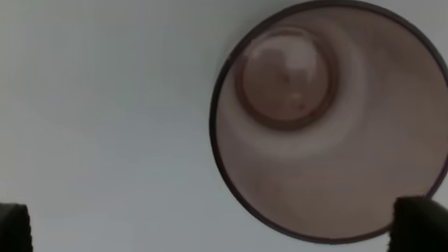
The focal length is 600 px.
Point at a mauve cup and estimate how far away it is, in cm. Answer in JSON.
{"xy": [336, 110], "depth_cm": 26.5}
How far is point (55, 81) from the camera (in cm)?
26.8
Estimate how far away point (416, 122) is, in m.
0.187
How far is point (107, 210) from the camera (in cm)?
27.4
